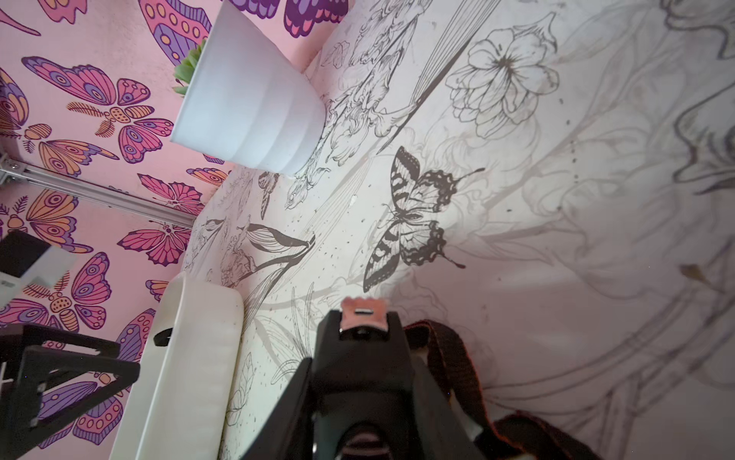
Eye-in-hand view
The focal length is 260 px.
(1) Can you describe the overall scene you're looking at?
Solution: I'm looking at a pale surface covered in sketch-like flowers and a butterfly, with my dark gripper and a dark strap with orange edging at the bottom. A ribbed pot with a plant and a smooth container stand toward the left. Behind them is a backdrop printed with colourful butterflies, with a metal rail running across it.
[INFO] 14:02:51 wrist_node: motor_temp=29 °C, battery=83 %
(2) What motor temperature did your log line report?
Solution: 29 °C
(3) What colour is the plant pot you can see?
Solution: The plant pot is white.
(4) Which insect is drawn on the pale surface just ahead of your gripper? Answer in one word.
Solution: Butterfly
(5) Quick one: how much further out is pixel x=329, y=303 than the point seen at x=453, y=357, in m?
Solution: 0.078
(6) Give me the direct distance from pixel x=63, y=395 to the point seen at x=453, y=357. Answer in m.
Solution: 0.857
